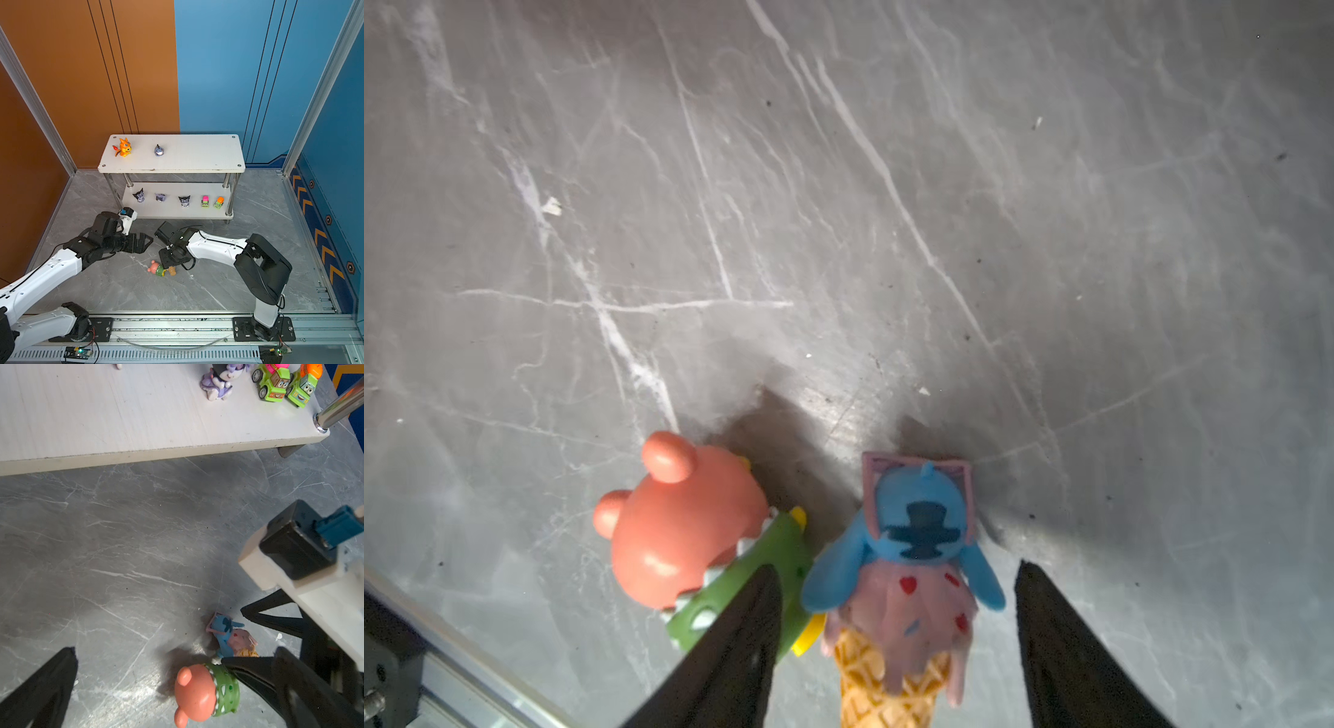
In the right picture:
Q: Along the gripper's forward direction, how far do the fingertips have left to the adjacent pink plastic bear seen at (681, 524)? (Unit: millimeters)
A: 11
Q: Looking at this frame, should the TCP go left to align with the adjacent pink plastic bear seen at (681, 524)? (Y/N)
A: Y
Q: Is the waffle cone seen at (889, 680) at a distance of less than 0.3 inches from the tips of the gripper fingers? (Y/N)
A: N
